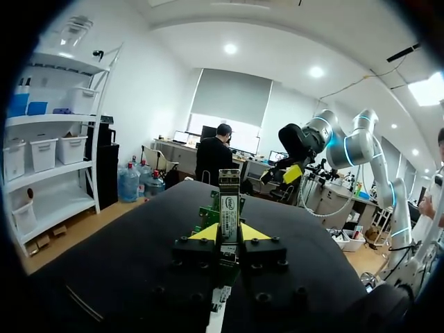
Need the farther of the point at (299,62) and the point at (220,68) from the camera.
The point at (220,68)
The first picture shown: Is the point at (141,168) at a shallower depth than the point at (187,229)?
No
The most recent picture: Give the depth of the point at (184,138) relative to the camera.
Approximately 2.69 m
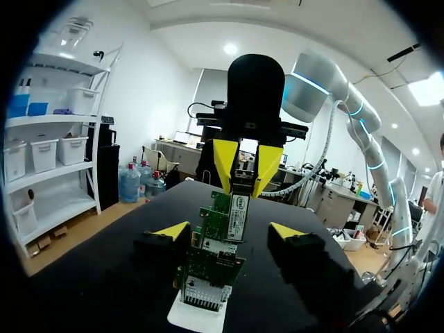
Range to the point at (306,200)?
Approximately 2.18 m
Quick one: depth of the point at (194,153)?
Approximately 3.16 m
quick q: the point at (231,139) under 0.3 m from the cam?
Yes
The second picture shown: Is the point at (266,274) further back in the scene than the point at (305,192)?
No
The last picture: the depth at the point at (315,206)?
Approximately 1.98 m
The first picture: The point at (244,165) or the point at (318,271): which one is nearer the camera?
The point at (318,271)
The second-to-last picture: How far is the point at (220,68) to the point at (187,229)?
Approximately 3.37 m
